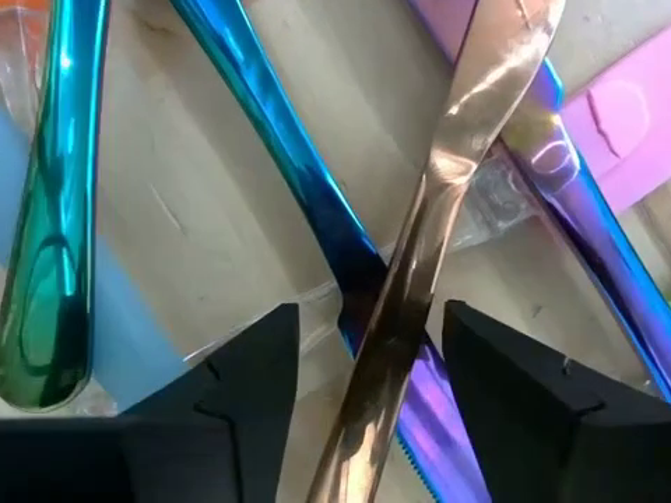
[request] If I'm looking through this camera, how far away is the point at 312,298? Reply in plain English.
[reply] It's about 12.1 centimeters away.
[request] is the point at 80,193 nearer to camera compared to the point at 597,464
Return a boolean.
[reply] false
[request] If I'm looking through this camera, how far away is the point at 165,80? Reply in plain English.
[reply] 11.7 centimeters from the camera.
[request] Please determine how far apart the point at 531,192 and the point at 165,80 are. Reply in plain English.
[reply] It comes to 9.5 centimeters.
